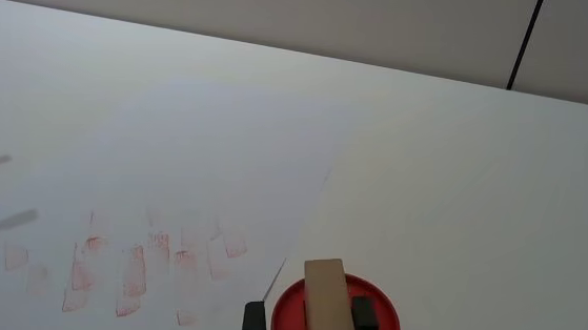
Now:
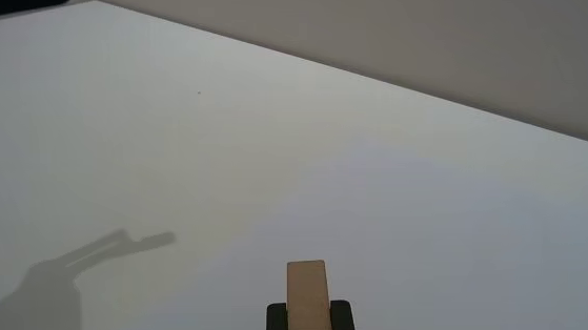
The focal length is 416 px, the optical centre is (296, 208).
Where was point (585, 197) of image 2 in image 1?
[329, 94]
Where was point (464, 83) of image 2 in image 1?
[254, 27]
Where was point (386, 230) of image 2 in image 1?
[183, 132]
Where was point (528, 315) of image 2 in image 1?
[274, 165]
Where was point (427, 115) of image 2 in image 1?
[226, 54]
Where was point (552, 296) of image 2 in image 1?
[292, 153]
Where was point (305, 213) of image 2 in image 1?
[121, 130]
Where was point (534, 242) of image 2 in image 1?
[288, 125]
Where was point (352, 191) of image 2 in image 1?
[160, 112]
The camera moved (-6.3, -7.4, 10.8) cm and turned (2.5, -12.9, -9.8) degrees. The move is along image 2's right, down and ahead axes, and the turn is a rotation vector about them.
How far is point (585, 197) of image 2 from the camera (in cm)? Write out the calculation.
Match in image 1: (329, 94)
Lens distortion: small
With the camera's turn undone = (329, 94) rotated by (-2.5, 12.9, 9.8) degrees = (444, 124)
Parallax in x = 444 - 585 = -141 px
Pixels from centre = 444 - 296 = 148 px
Depth = (focal length * move right - pixels from centre * move ahead) / parallax = (416 * (-6.3) - 148 * 10.8) / (-141) = (-2620.8 - 1598.4) / (-141) = -4219.2 / (-141) = 29.9 cm
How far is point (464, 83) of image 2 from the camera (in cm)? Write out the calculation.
Match in image 1: (254, 27)
Lens distortion: small
With the camera's turn undone = (254, 27) rotated by (-2.5, 12.9, 9.8) degrees = (377, 50)
Parallax in x = 377 - 464 = -87 px
Pixels from centre = 377 - 296 = 81 px
Depth = (focal length * move right - pixels from centre * move ahead) / parallax = (416 * (-6.3) - 81 * 10.8) / (-87) = (-2620.8 - 874.8) / (-87) = -3495.6 / (-87) = 40.2 cm
